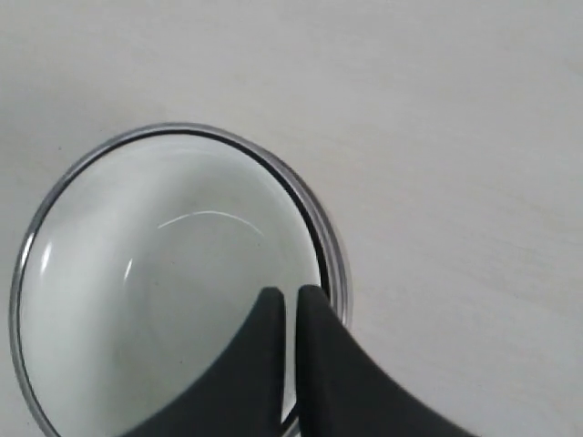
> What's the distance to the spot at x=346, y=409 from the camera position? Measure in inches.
around 2.6 in
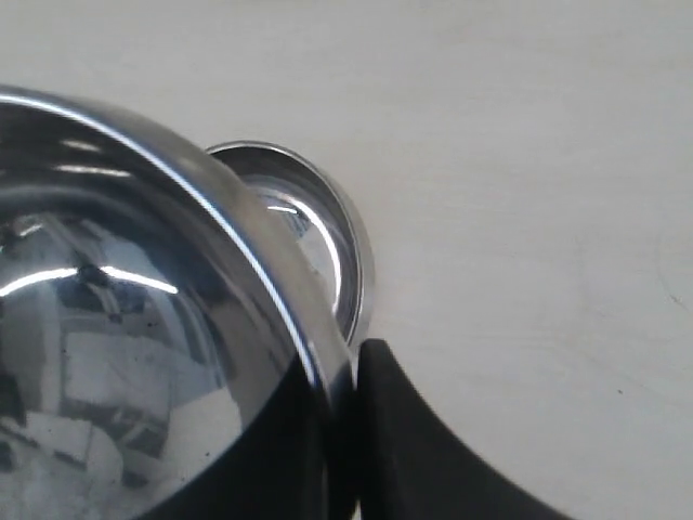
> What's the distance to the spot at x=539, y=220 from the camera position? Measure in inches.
around 10.6 in
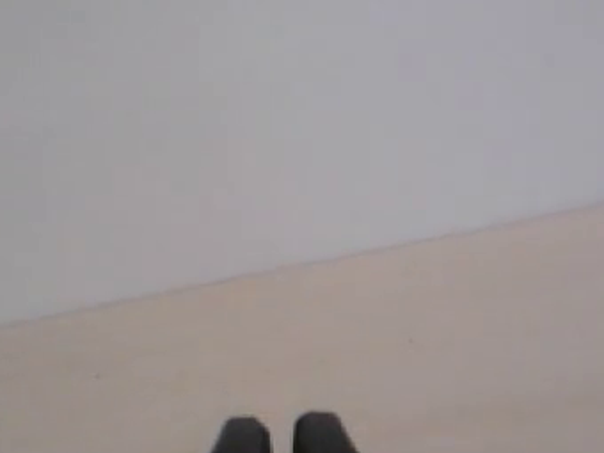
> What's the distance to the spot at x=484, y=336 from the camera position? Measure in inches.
around 21.8 in
